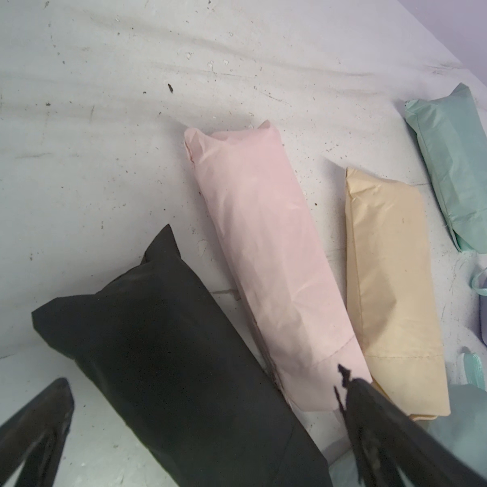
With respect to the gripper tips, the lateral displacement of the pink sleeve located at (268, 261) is 3.2 cm right.
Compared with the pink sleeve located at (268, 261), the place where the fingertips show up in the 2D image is lower.
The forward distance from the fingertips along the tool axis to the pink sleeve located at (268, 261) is 7.3 cm.
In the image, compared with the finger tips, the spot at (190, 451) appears lower.
